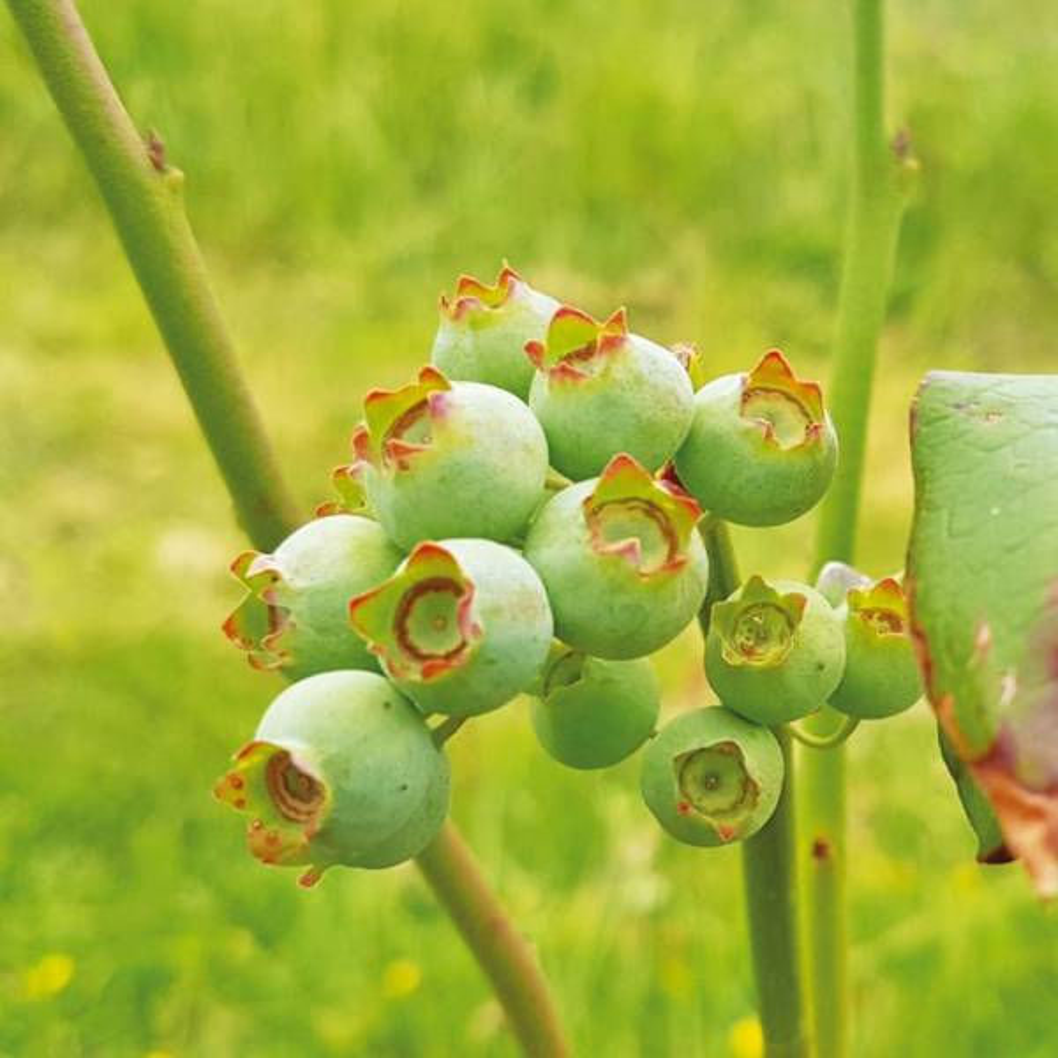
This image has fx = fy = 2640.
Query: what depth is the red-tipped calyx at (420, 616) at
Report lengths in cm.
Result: 16.1 cm
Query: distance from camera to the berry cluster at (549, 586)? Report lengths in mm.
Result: 164 mm
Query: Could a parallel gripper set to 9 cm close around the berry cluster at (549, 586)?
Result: yes
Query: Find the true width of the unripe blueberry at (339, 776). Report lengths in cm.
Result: 1.2 cm
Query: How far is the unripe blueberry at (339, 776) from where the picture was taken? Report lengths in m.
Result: 0.161 m
